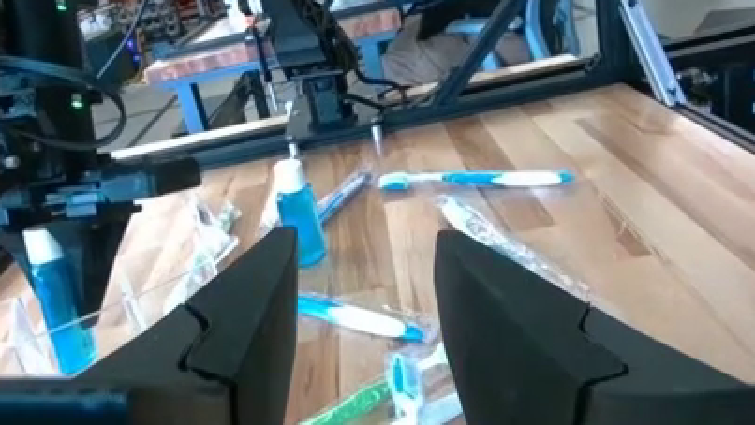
<question>The small blue bottle near (295, 191) right of the gripper? (Y/N)</question>
<answer>N</answer>
<question>How far should the hand move laterally to line up with the blue toothbrush near (401, 369) in meters? Tell me briefly.</question>
<answer>0.035 m to the right, approximately.</answer>
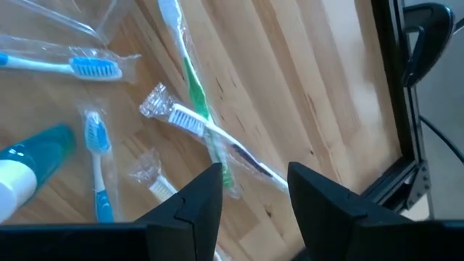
<question>The small blue bottle right of the gripper? (Y/N)</question>
<answer>N</answer>
<question>How far should the hand move laterally to line up with the white cap in meters? Tell me briefly.</question>
<answer>0.106 m to the left, approximately.</answer>
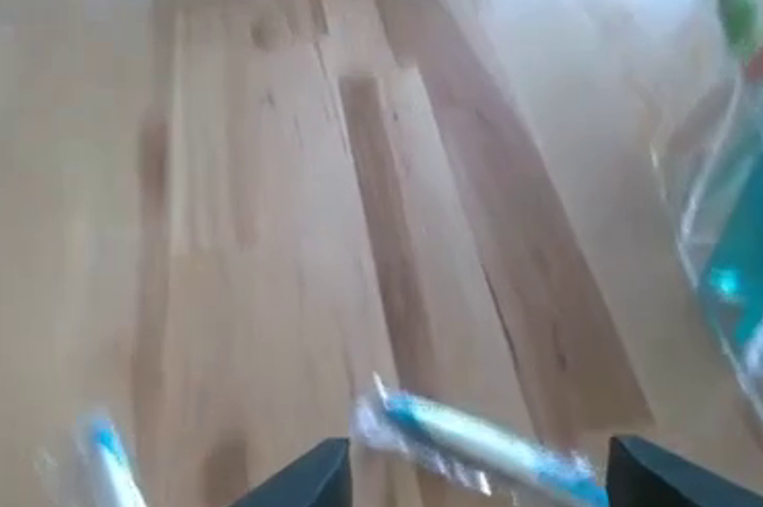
<question>How far should the hand move laterally to line up with the toothbrush near (436, 425) in meters? Tell me briefly.</question>
<answer>0.008 m to the left, approximately.</answer>
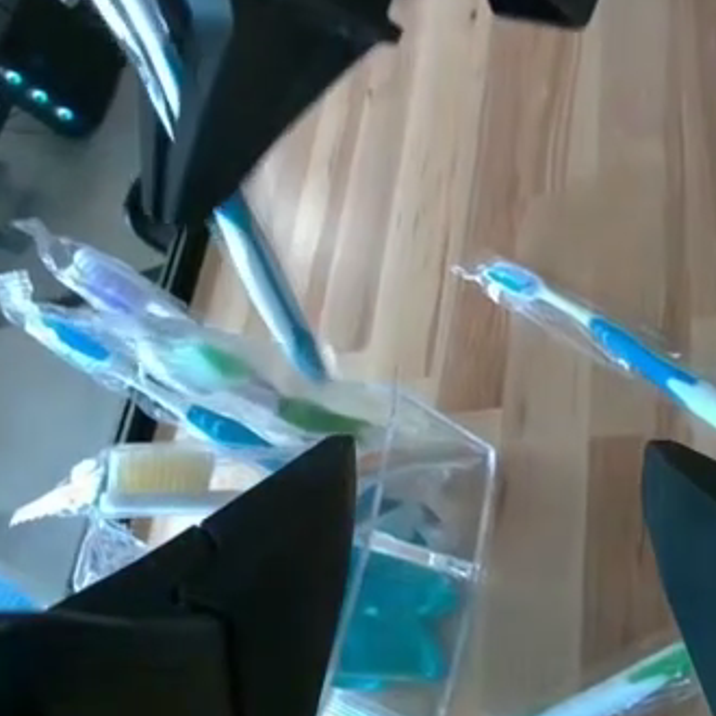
<question>How far should the hand move laterally to line up with the blue toothbrush near (513, 285) in meters? Tell me briefly.</question>
<answer>0.028 m to the right, approximately.</answer>
